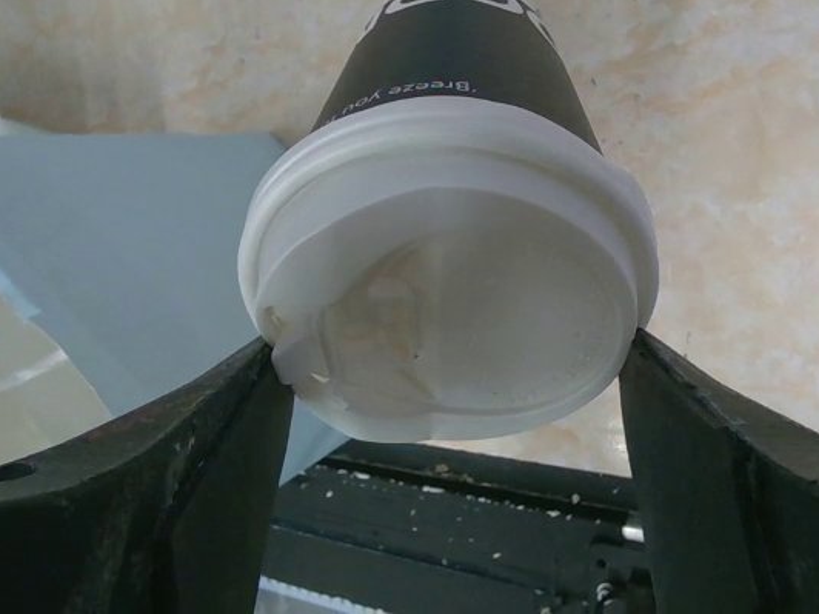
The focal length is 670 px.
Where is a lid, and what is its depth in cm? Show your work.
Location: (448, 268)
Edge pixels: (241, 276), (655, 261)
Span in the image = sqrt((655 - 241)^2 + (276 - 261)^2) = 414 px
True span ≈ 7.8 cm
Depth = focal length * true span / span in the image = 670 * 7.8 / 414 = 12.6 cm
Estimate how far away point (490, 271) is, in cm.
12.0
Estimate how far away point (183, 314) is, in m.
0.30
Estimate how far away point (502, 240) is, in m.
0.12
